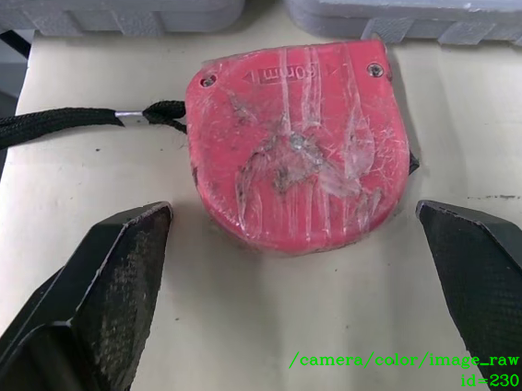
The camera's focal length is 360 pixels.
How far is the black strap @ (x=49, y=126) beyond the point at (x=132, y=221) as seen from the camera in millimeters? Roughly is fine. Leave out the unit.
29
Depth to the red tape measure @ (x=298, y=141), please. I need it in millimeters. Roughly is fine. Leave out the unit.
91
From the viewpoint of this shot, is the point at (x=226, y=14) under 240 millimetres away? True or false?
true
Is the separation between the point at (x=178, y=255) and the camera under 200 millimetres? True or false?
true
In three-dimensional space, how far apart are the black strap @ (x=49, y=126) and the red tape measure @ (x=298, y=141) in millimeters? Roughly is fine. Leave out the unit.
74
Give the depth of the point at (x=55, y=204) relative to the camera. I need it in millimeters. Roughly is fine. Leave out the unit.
101
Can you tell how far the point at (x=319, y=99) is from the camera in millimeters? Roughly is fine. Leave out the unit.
95
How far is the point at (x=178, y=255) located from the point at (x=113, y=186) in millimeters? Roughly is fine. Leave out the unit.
28
